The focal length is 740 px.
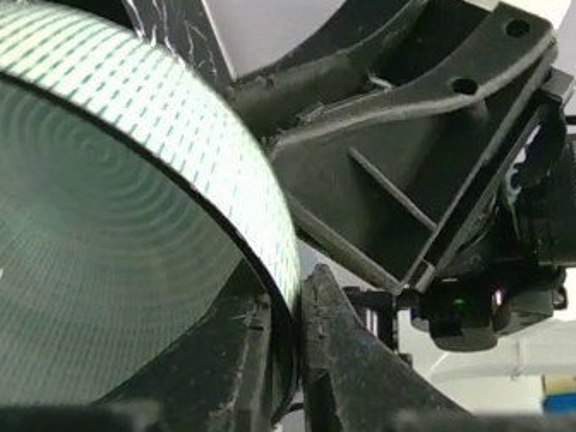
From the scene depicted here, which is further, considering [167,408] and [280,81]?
[280,81]

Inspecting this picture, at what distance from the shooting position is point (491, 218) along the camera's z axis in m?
0.305

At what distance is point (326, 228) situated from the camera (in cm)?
19.9

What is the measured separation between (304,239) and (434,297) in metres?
0.176

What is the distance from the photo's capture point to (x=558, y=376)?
0.541m

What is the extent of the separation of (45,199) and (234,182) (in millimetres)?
69

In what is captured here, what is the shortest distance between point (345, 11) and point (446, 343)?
20.1 cm

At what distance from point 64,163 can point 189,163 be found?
0.197 ft

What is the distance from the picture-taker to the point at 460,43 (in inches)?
9.60

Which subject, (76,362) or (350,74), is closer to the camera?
(76,362)

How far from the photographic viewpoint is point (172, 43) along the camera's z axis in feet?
1.935

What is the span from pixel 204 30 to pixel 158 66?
56.1 centimetres

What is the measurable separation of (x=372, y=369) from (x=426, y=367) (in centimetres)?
47.7

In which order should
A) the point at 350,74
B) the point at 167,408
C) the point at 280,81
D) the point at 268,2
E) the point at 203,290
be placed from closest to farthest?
the point at 167,408 < the point at 203,290 < the point at 280,81 < the point at 350,74 < the point at 268,2

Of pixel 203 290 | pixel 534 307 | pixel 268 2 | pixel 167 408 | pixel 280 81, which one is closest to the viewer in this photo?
pixel 167 408

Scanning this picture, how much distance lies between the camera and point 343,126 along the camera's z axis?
0.189m

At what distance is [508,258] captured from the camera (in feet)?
1.106

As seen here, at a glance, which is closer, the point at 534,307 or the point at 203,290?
the point at 203,290

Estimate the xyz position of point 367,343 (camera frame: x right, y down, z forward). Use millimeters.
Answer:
(11, 17, 99)

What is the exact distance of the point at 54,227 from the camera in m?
0.169

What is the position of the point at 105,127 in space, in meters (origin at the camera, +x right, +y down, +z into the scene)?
(-0.025, -0.012, 0.103)

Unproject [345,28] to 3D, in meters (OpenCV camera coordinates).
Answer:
(0.019, -0.061, 0.238)

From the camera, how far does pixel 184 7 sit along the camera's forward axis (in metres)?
0.624
